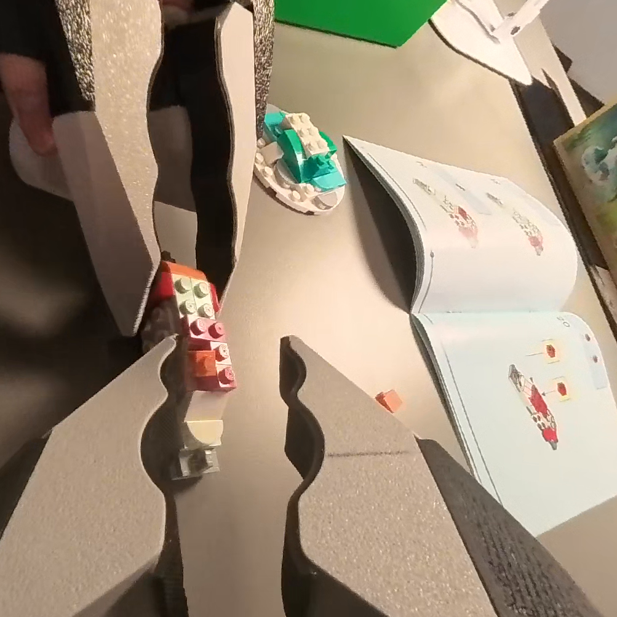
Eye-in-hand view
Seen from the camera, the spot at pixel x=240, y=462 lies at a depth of 0.172 m.
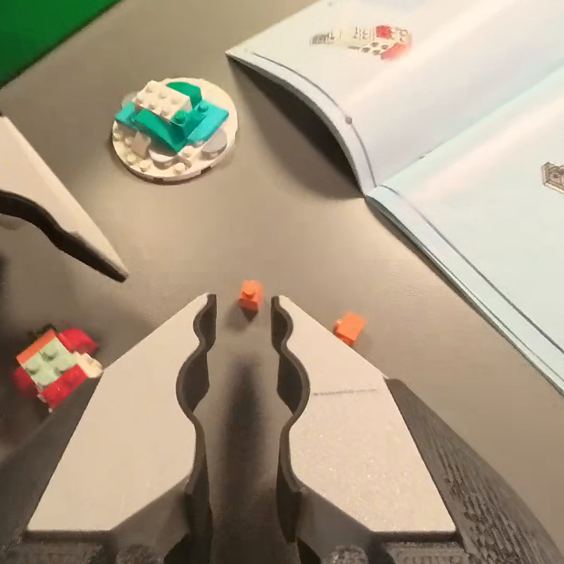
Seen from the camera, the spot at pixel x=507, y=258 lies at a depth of 0.180 m.
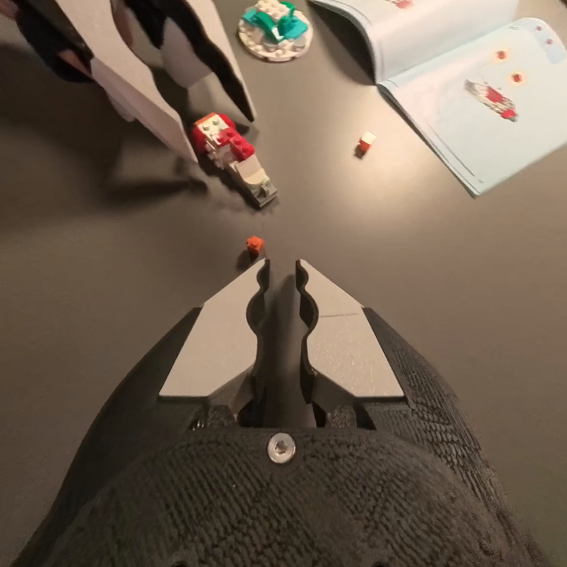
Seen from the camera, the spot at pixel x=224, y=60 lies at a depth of 0.155 m.
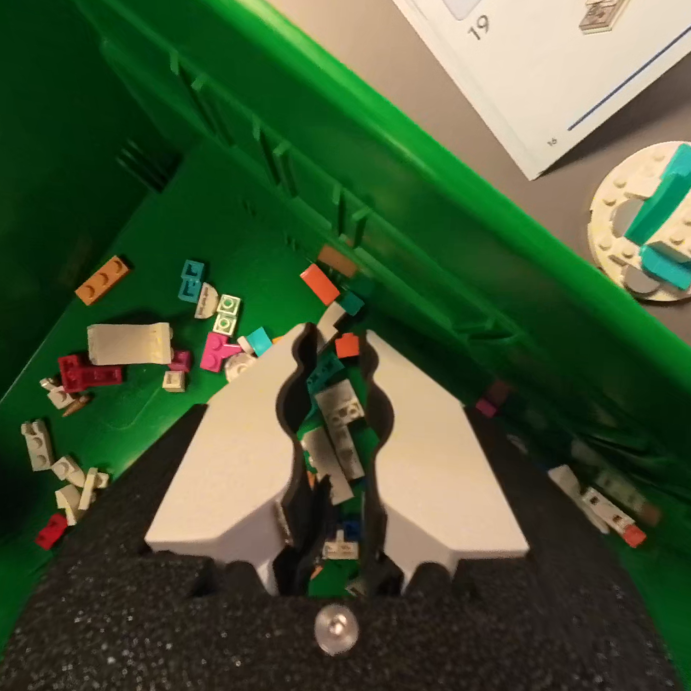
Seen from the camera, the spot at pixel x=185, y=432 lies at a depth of 0.084 m.
